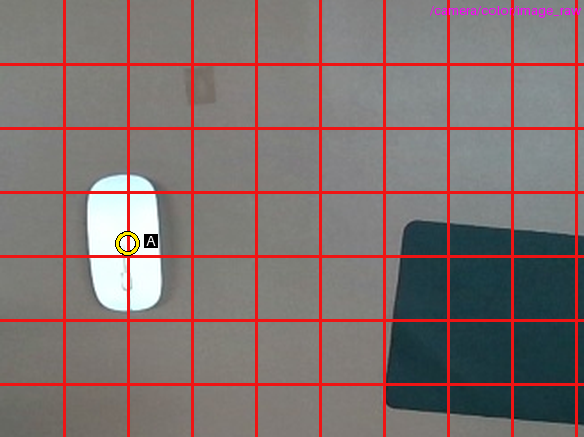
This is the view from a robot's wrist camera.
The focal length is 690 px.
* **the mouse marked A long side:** 11.2 centimetres.
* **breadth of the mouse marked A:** 5.9 centimetres.
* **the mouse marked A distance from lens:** 57.2 centimetres.
